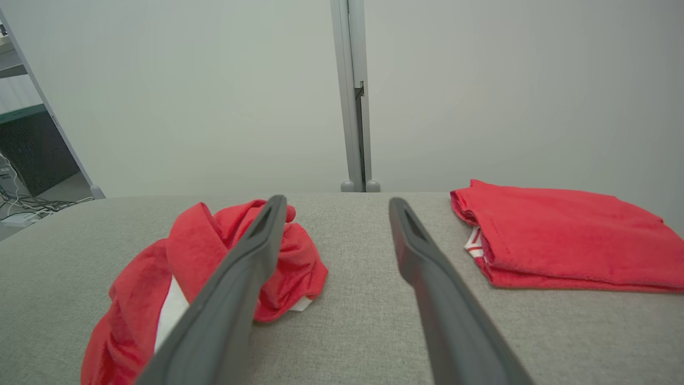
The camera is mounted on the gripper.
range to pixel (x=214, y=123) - 71 centimetres.
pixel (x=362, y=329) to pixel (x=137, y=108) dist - 87 centimetres.
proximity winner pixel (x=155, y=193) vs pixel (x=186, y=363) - Pixel (x=186, y=363).
